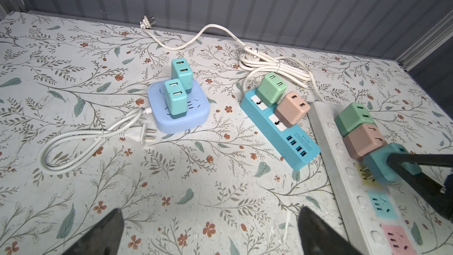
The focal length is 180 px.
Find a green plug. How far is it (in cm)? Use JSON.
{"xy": [271, 88], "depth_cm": 30.9}
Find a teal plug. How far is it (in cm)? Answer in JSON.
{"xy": [176, 96], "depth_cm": 25.5}
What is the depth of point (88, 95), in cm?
32.0
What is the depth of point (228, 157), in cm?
29.7
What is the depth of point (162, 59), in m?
0.406
